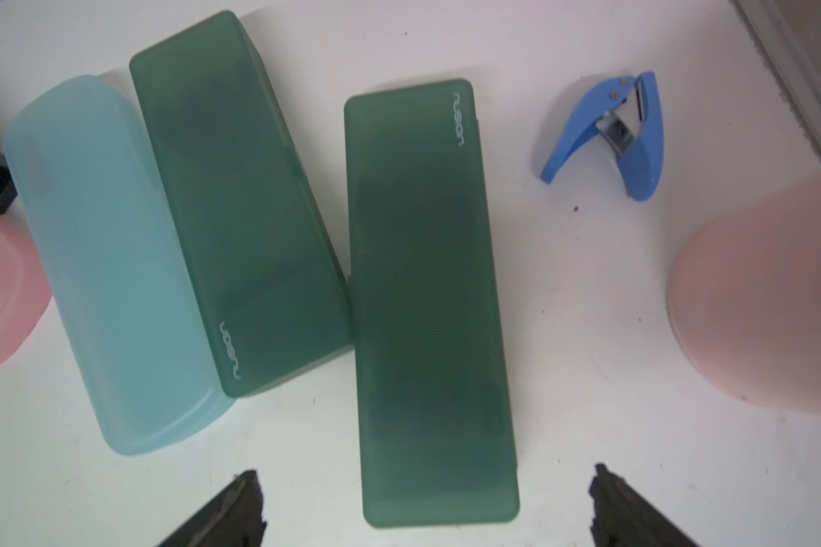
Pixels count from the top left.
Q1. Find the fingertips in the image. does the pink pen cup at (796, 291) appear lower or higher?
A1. higher

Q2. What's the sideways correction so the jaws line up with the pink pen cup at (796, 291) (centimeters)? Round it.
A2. right: 12

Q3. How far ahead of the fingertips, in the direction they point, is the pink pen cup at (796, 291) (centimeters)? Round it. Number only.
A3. 4

